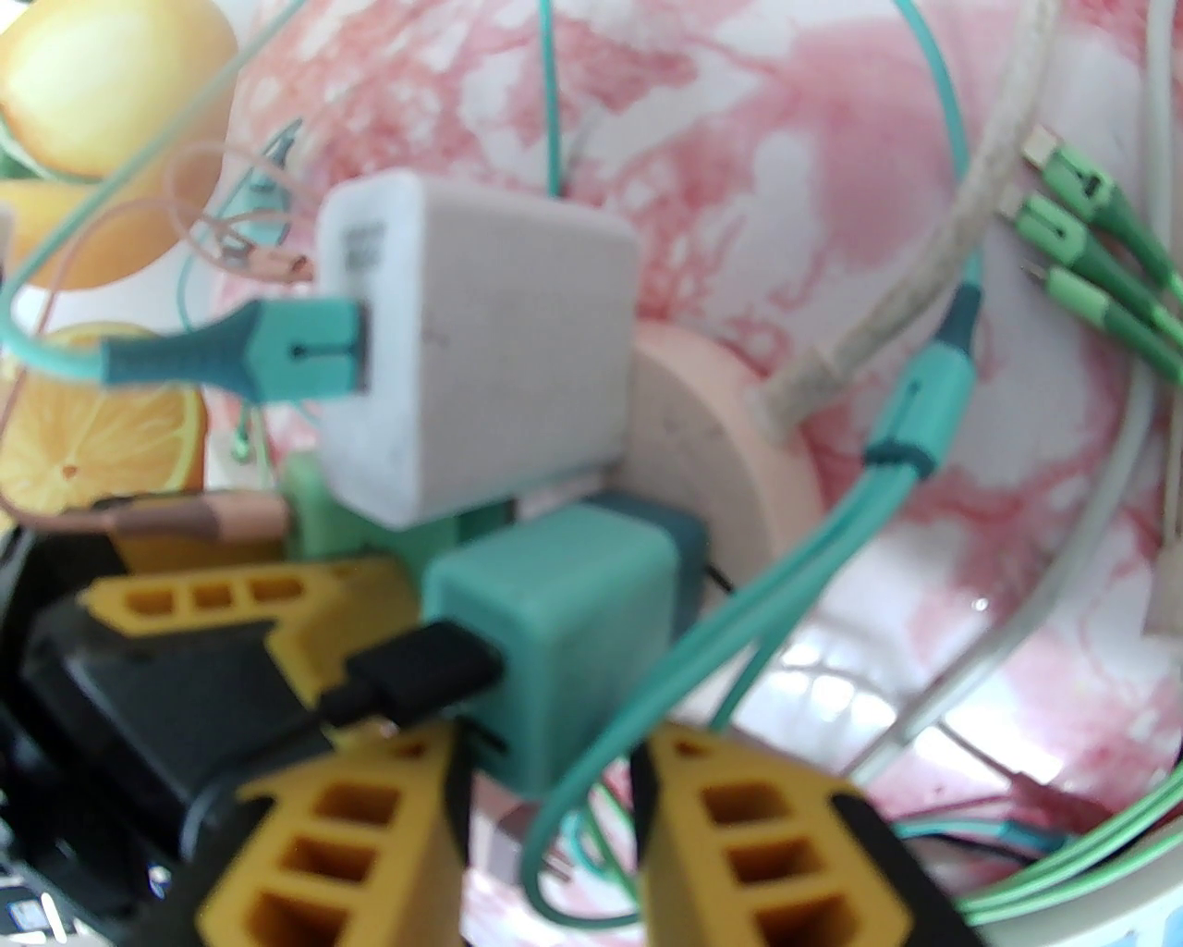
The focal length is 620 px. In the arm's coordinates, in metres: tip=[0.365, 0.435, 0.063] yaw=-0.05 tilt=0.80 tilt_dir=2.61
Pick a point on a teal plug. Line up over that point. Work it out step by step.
Teal plug: at (553, 629)
Where the gripper would land: (568, 754)
Gap right in the image ≈ 0.006 m (measured parallel to the ground, though from here the point appears left of the landing spot)
Gap up in the image ≈ 0.028 m
Image right, in the arm's axes = (cos(yaw), sin(yaw)) = (cos(-0.05), sin(-0.05)) = (0.999, -0.050)
Image up, in the arm's axes = (-sin(yaw), cos(yaw)) = (0.050, 0.999)
Move = gap right × image right + gap up × image up = 0.006 × (0.999, -0.050) + 0.028 × (0.050, 0.999) = (0.007, 0.028) m
New position = tip + move = (0.365, 0.435) + (0.007, 0.028) = (0.372, 0.463) m
Distance to move = √(0.007² + 0.028²) = 0.029 m
Lined up before moving (within 0.02 m)? 0.029 ≥ 0.02, so no
